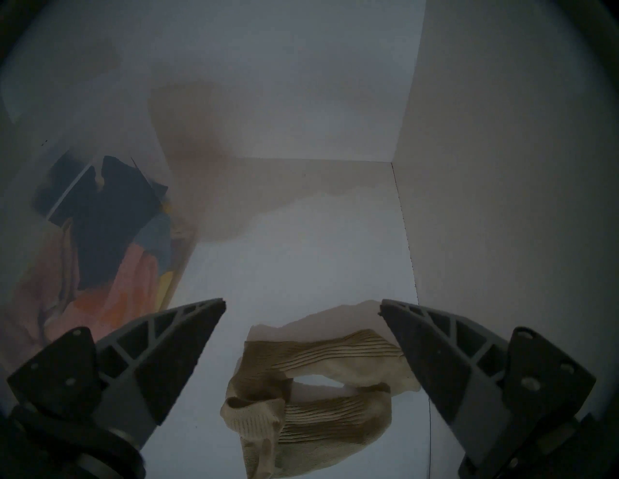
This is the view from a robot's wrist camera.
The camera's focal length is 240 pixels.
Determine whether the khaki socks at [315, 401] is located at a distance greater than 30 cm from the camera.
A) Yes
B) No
B
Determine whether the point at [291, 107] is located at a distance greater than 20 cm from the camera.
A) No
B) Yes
B
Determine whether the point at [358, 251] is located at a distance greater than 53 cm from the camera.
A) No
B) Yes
A
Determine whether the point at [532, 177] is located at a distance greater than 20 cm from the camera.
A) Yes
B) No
B
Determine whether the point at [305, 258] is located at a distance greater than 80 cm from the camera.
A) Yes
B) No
B
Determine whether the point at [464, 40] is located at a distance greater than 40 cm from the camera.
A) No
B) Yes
A
